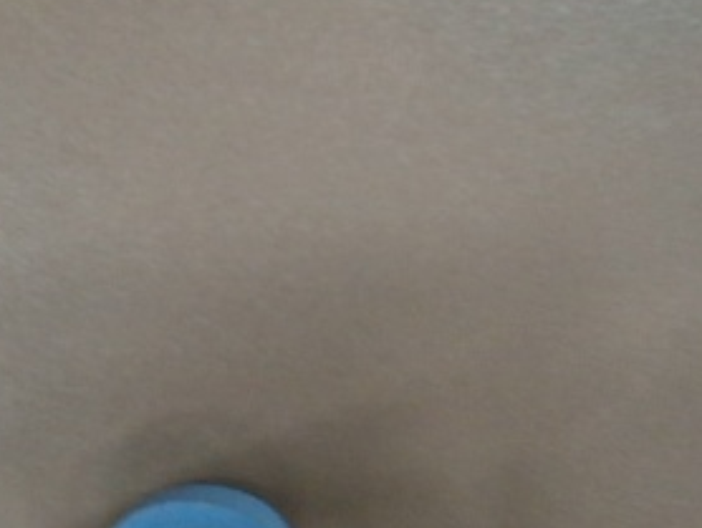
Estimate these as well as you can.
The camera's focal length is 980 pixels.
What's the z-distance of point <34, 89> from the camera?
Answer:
5.9 in
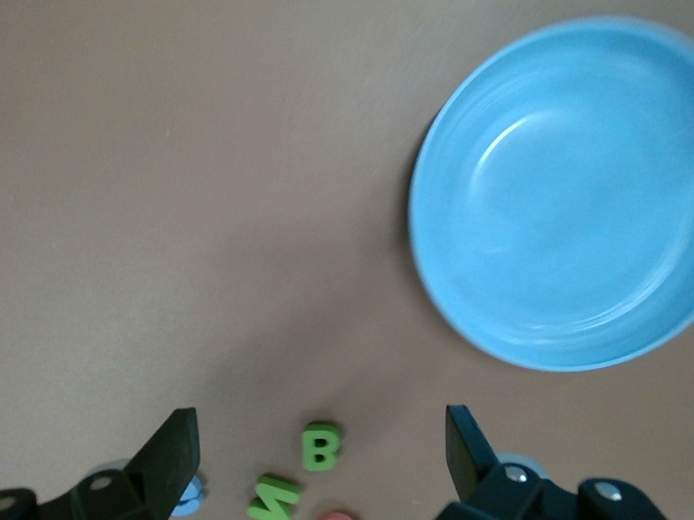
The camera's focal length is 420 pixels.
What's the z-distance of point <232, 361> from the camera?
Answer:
11.2 in
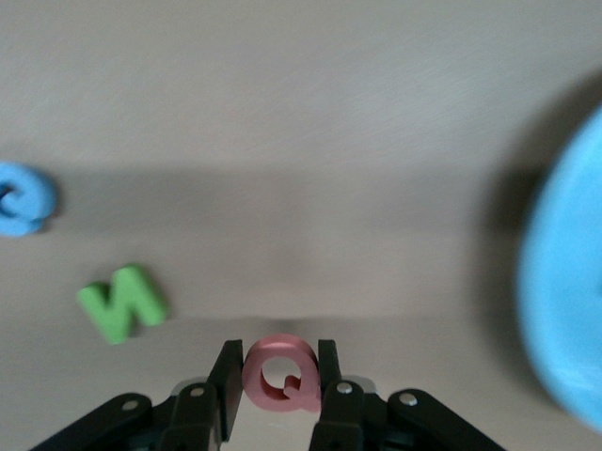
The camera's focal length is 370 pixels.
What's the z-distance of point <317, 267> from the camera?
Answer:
7.1 in
